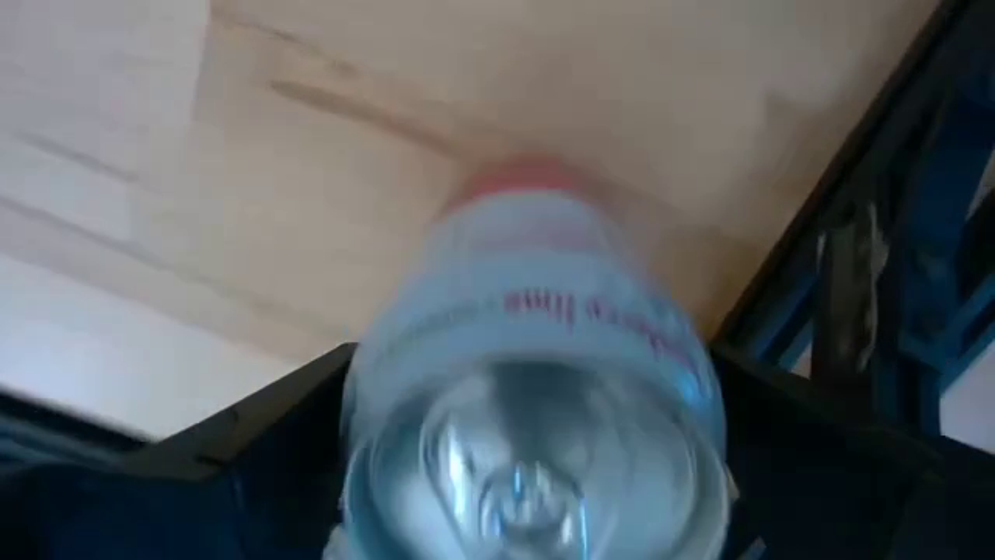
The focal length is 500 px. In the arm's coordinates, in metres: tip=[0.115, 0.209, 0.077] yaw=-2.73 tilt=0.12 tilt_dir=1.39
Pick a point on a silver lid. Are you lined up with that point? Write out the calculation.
Silver lid: pixel (544, 461)
Going straight down, the gripper lands at: (544, 364)
Offset right in the image ≈ -0.001 m
Offset up in the image ≈ 0.005 m (measured in the arm's xy plane; from this camera angle, the point appears below the landing spot)
Image right, in the arm's axes = (cos(yaw), sin(yaw)) = (cos(-2.73), sin(-2.73)) = (-0.916, -0.400)
Image up, in the arm's axes = (-sin(yaw), cos(yaw)) = (0.400, -0.916)
Move = offset right * image right + offset up * image up = -0.001 * (-0.916, -0.400) + 0.005 * (0.400, -0.916) = (0.003, -0.004) m
Goal = tip + move = (0.115, 0.209) + (0.003, -0.004) = (0.118, 0.205) m
Length of the move = sqrt(0.003^2 + (-0.004)^2) = 0.005 m
Lined up (within 0.02 m)? 0.005 < 0.02, so yes
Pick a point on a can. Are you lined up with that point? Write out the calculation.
Can: pixel (534, 419)
Going straight down, the gripper lands at: (544, 364)
Offset right in the image ≈ -0.003 m
Offset up in the image ≈ 0.011 m (measured in the arm's xy plane; from this camera angle, the point appears below the landing spot)
Image right, in the arm's axes = (cos(yaw), sin(yaw)) = (cos(-2.73), sin(-2.73)) = (-0.916, -0.400)
Image up, in the arm's axes = (-sin(yaw), cos(yaw)) = (0.400, -0.916)
Move = offset right * image right + offset up * image up = -0.003 * (-0.916, -0.400) + 0.011 * (0.400, -0.916) = (0.007, -0.009) m
Goal = tip + move = (0.115, 0.209) + (0.007, -0.009) = (0.122, 0.200) m
Length of the move = sqrt(0.007^2 + (-0.009)^2) = 0.011 m
Lined up (within 0.02 m)? 0.011 < 0.02, so yes
